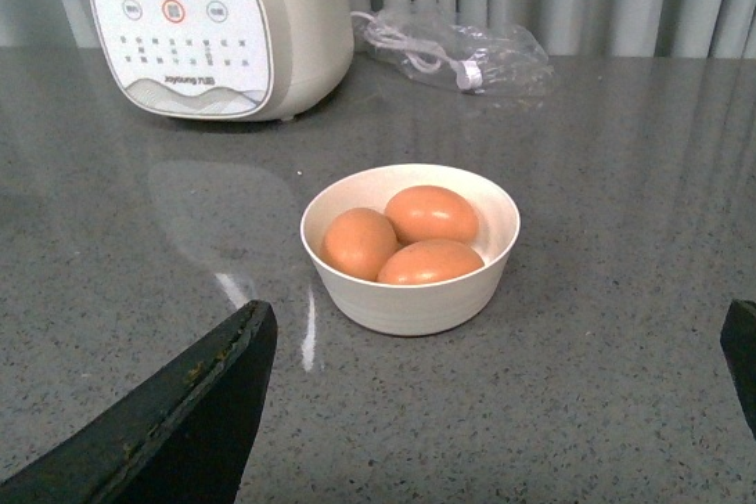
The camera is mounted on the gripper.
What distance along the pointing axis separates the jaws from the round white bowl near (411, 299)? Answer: 12.7 centimetres.
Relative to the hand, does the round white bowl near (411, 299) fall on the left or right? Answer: Left.
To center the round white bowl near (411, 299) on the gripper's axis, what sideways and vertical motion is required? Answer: Left: 2.4 centimetres, then down: 10.7 centimetres.
